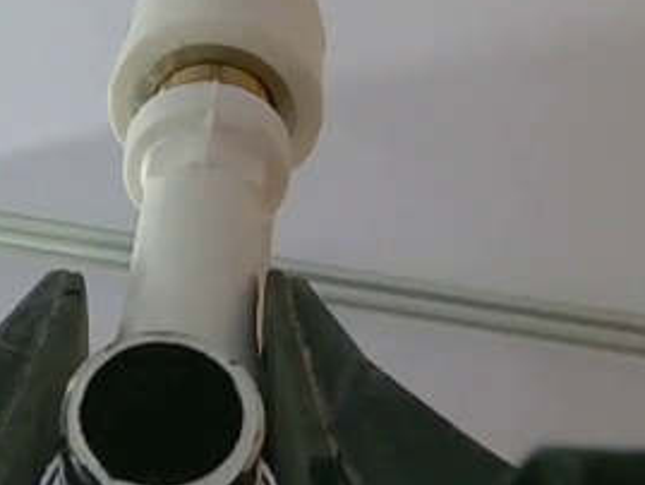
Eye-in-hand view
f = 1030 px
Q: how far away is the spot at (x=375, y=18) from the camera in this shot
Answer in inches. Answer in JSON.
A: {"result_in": 26.6}
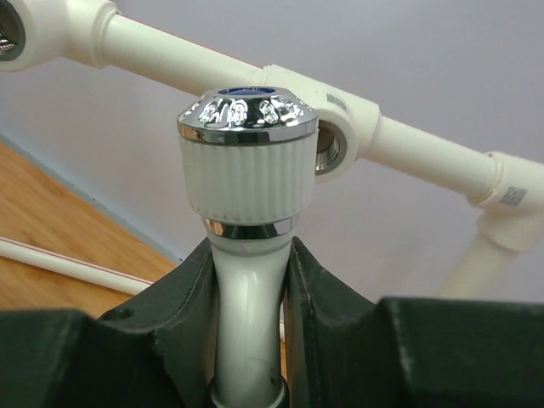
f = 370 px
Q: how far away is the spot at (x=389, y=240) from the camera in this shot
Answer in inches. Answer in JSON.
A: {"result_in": 18.9}
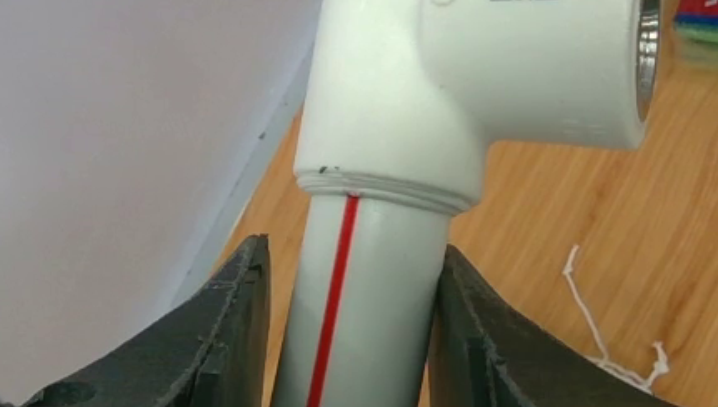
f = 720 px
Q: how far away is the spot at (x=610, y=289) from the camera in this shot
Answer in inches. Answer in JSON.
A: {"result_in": 18.5}
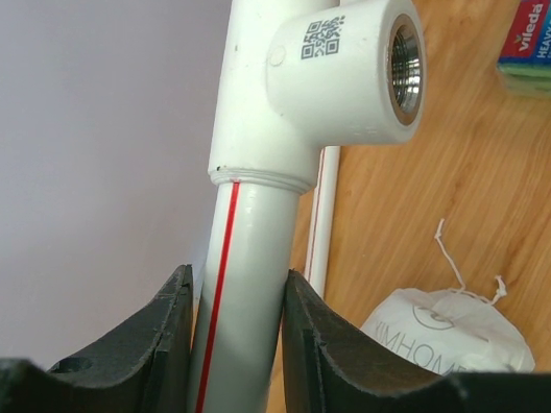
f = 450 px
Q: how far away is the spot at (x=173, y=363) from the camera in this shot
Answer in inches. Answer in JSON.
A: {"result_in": 2.9}
